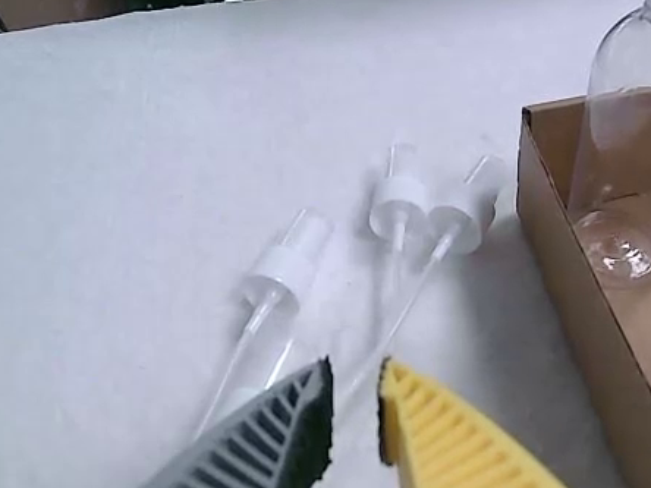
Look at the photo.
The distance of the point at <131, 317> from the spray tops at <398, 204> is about 11.4 centimeters.
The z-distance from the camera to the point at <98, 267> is 28.9 centimeters.
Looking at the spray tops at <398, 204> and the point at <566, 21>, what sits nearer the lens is the spray tops at <398, 204>.
